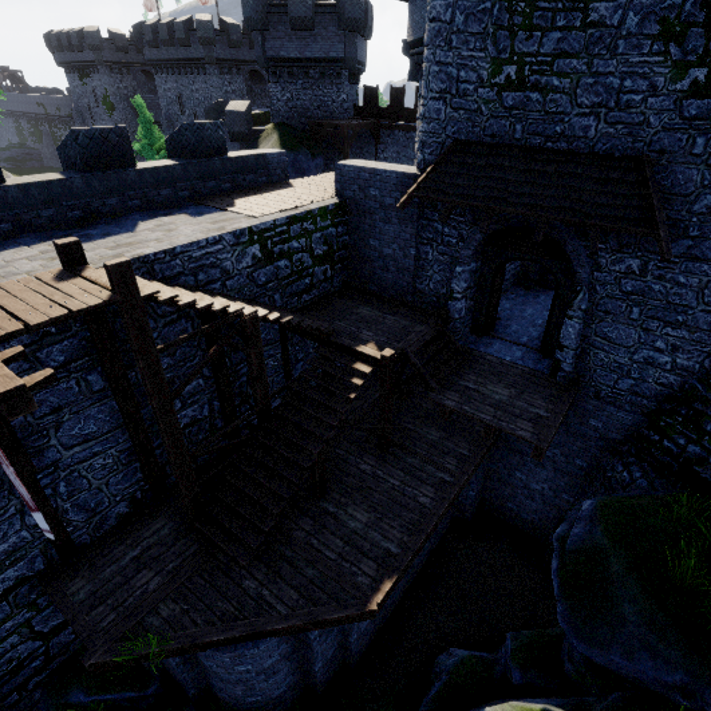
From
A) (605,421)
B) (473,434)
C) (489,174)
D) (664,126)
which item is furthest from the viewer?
(473,434)

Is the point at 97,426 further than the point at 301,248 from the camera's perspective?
No

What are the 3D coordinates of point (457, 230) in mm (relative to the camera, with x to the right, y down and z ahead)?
(2812, -3412, 11621)

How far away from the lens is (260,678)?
9059mm

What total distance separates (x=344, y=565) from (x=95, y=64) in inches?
2478

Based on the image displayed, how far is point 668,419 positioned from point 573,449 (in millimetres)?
2712

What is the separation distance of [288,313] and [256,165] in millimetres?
6582

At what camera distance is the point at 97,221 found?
11.1 meters

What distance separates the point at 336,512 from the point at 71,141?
11095 millimetres

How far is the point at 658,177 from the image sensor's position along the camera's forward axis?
8.41 meters

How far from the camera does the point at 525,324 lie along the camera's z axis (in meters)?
14.1

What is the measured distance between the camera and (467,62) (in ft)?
31.9

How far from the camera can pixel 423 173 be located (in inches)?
456

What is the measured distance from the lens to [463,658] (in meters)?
10.3

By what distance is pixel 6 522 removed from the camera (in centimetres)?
857

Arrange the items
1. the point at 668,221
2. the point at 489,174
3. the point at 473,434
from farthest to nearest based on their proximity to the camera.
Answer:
the point at 473,434
the point at 489,174
the point at 668,221

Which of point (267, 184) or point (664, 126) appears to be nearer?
point (664, 126)

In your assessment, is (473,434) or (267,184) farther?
(267,184)

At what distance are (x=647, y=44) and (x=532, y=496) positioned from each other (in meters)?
12.0

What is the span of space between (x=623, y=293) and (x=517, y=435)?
415cm

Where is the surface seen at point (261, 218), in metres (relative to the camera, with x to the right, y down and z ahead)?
(-2.43, -3.58, 11.38)

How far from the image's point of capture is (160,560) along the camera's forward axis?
9.71 meters

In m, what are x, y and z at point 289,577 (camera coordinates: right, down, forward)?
(-1.39, 4.80, 9.31)
